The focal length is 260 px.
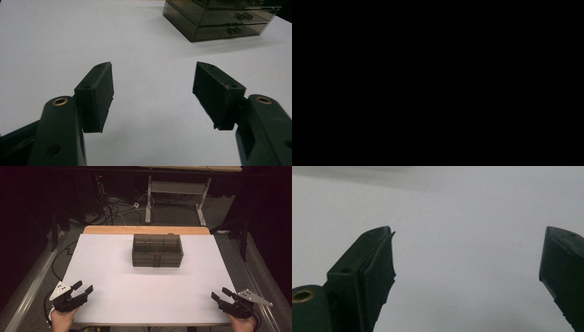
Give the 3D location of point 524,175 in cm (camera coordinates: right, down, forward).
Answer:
(8.3, -7.1, 24.0)

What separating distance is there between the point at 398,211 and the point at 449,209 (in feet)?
0.151

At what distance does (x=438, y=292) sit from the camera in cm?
16.8

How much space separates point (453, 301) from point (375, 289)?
8.9cm

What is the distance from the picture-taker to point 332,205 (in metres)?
0.255

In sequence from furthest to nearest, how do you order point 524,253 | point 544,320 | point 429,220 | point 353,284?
point 429,220 → point 524,253 → point 544,320 → point 353,284

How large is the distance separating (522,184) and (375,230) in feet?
0.574

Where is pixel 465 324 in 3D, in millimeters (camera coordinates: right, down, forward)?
(16, 43, 151)

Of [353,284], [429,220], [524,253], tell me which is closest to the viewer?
[353,284]

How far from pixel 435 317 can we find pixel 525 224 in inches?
3.91

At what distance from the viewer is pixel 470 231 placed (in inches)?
7.88

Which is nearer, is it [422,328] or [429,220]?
[422,328]

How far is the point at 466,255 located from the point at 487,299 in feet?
0.126

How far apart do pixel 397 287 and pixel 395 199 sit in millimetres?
102

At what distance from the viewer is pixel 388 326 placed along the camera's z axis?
0.158 metres

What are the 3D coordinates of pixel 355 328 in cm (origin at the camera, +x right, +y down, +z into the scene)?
(-2.3, 2.2, 7.4)

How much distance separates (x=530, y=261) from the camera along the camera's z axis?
17.3cm

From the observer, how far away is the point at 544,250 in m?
0.096

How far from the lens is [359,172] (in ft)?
0.961

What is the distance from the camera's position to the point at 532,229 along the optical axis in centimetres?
19.2

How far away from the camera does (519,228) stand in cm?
19.5

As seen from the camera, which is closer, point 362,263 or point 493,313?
point 362,263

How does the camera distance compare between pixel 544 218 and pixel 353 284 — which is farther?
pixel 544 218
